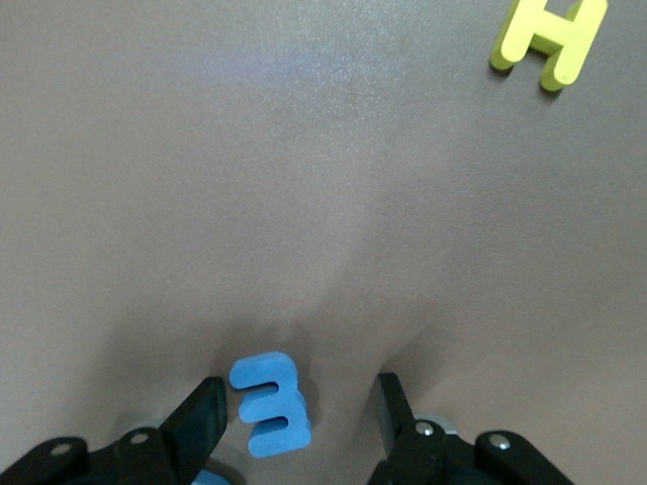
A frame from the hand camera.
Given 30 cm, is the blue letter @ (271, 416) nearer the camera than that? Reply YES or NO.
YES
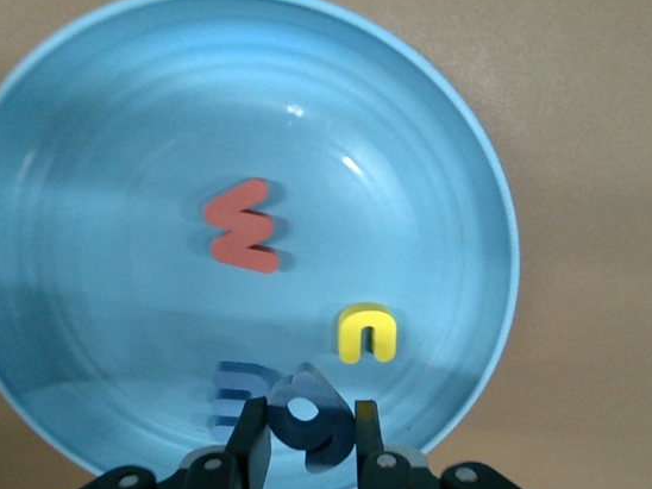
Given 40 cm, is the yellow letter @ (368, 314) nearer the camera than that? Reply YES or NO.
YES
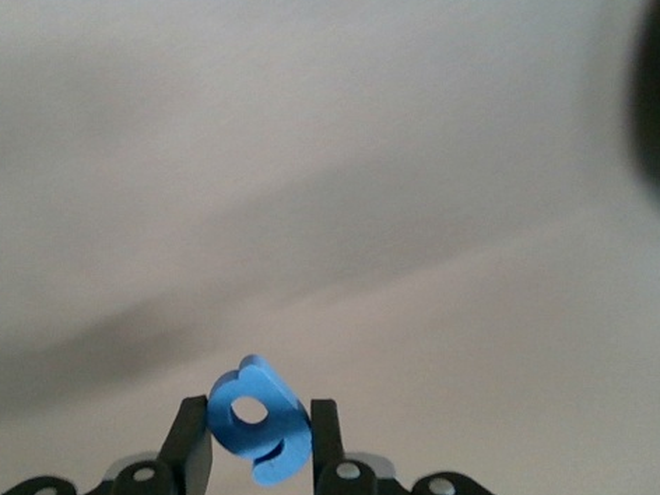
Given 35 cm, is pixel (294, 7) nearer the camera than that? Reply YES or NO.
YES
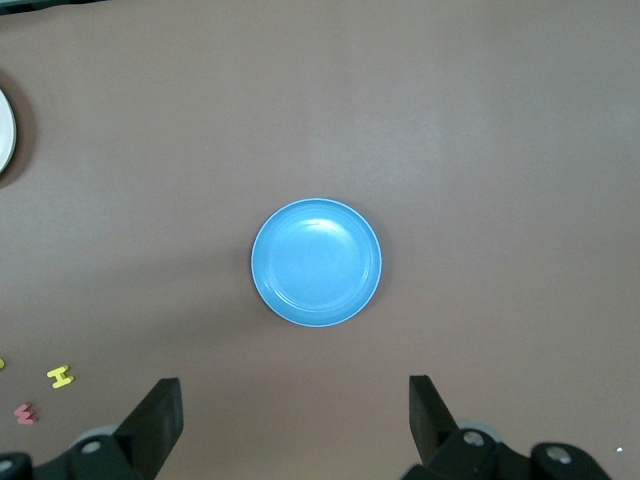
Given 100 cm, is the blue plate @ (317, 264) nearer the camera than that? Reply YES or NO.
YES
